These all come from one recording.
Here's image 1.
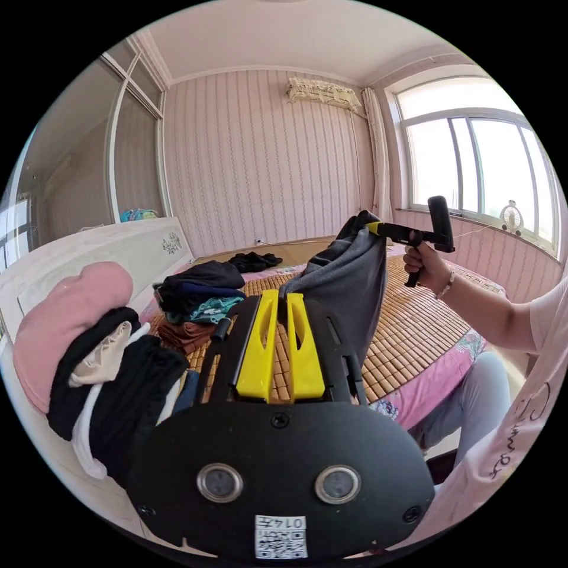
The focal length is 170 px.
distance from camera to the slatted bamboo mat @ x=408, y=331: 0.46 m
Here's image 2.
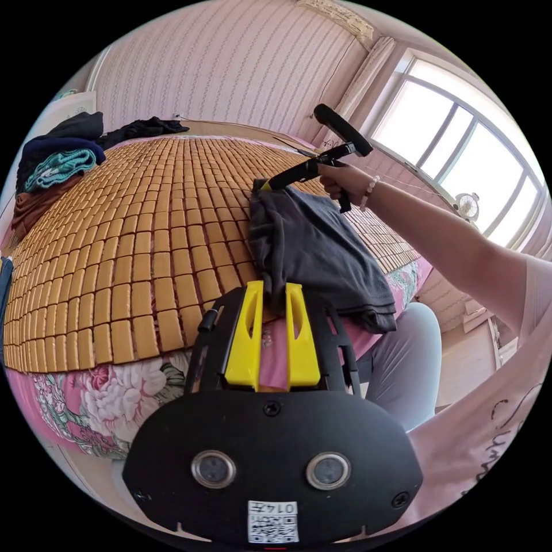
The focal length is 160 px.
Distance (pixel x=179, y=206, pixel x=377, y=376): 0.52 m
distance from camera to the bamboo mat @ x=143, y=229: 0.16 m
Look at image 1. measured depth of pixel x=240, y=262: 1.14 m
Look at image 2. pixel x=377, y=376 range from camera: 0.30 m
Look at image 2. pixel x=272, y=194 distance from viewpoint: 0.26 m
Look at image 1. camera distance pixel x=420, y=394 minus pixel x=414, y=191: -1.32 m
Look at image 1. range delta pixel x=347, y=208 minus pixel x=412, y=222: 0.38 m
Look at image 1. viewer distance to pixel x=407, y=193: 1.67 m
